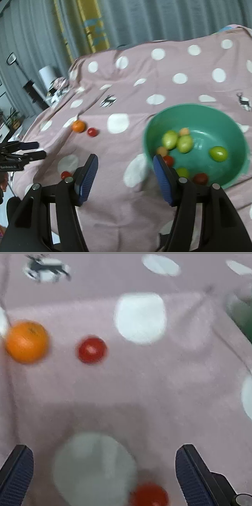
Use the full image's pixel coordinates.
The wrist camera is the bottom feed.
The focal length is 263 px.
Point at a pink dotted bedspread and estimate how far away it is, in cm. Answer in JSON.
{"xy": [108, 387], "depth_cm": 25.8}
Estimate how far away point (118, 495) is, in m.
0.192
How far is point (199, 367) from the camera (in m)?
0.284
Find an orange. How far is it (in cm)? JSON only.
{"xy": [26, 340], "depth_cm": 23.8}
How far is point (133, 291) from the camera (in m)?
0.361
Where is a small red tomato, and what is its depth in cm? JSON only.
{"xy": [91, 349], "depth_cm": 26.0}
